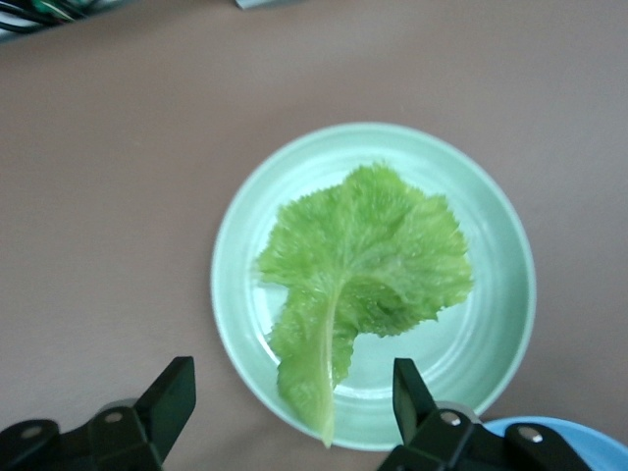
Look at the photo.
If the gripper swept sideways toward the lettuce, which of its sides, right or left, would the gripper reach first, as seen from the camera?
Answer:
Left.
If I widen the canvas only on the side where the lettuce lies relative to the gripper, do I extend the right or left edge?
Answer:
Right.
